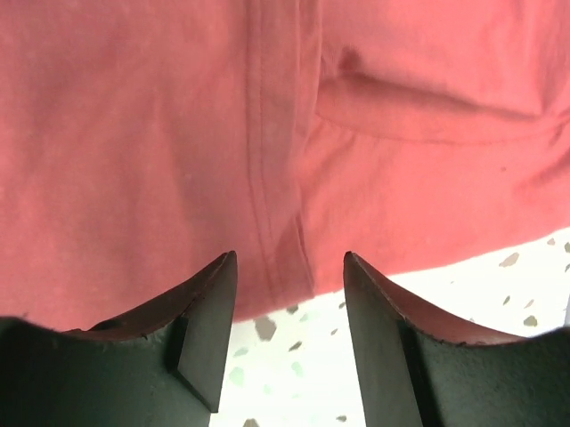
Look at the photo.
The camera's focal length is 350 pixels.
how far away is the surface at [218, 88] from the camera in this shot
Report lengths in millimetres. roughly 160 mm
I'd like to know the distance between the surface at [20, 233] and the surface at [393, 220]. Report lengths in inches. roughly 7.5 in
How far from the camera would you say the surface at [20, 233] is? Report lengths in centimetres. roughly 15.1 cm
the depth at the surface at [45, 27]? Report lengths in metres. roughly 0.133 m
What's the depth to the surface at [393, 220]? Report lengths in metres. roughly 0.213 m
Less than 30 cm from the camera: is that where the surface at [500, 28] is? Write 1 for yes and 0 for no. 1
